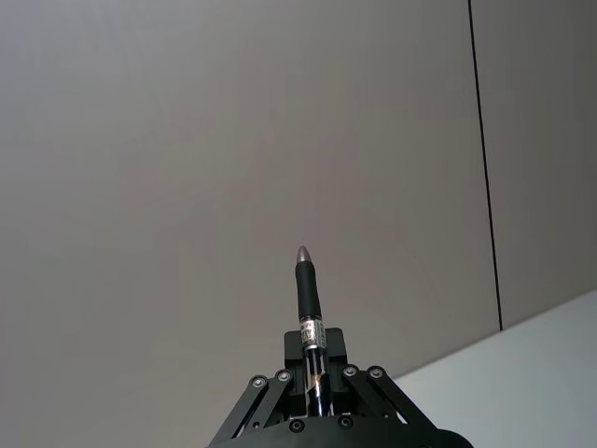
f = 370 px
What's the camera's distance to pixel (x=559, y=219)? 52.0 centimetres.
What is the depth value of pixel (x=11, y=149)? 30.6 centimetres.
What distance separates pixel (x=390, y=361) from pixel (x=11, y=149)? 45.1 centimetres.
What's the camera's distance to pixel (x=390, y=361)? 45.4 centimetres.
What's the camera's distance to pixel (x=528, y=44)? 46.0 centimetres.
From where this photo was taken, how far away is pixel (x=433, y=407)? 40.6 centimetres.
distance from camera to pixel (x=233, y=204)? 36.9 centimetres.
